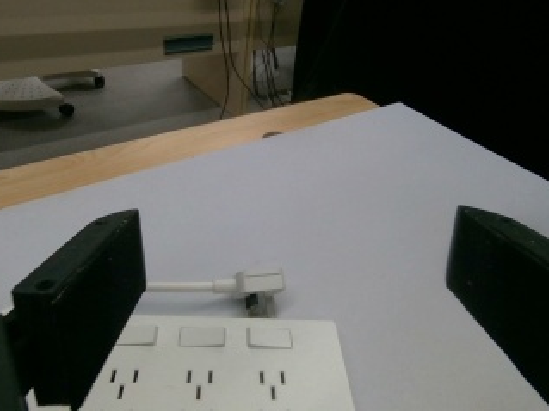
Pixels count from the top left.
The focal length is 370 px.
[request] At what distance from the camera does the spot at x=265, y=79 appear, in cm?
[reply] 212.0 centimeters
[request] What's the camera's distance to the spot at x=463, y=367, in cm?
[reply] 28.0 centimeters
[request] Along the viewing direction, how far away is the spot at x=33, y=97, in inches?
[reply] 58.7 inches
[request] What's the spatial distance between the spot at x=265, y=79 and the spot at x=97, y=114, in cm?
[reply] 94.1 centimeters
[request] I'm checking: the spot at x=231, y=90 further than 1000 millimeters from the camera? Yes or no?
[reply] Yes
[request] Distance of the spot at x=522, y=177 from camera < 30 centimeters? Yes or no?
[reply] No
